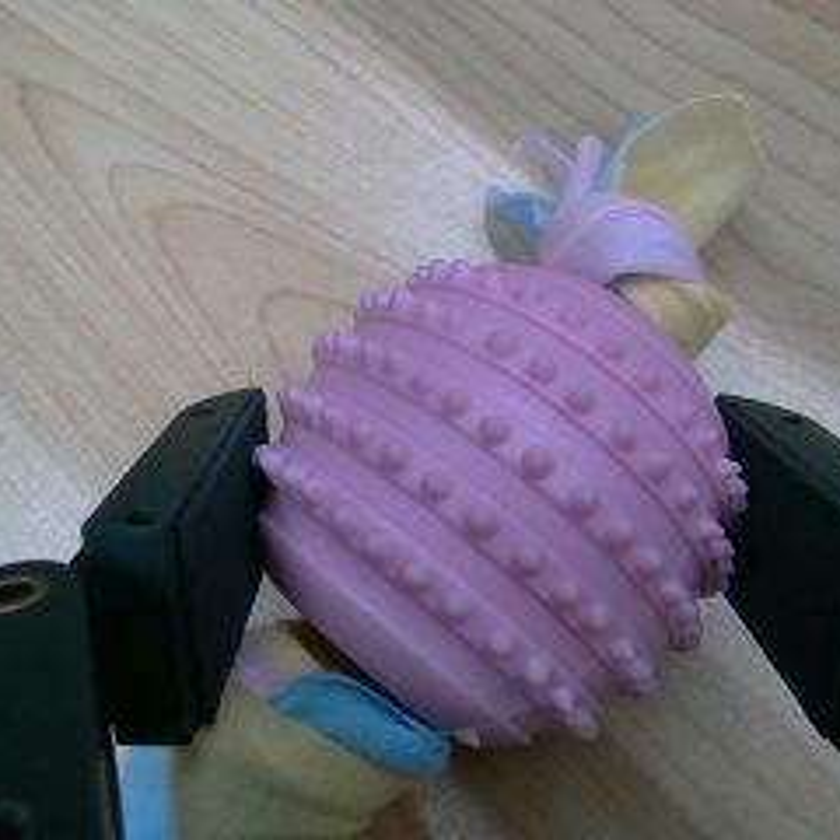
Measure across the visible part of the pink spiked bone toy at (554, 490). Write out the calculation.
True span ≈ 4.8 cm
Edges: (284, 419), (723, 536)
Apparent span = sqrt((723 - 284)^2 + (536 - 419)^2) = 454 px
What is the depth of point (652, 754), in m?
0.112
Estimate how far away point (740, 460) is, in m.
0.088
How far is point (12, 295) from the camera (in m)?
0.143
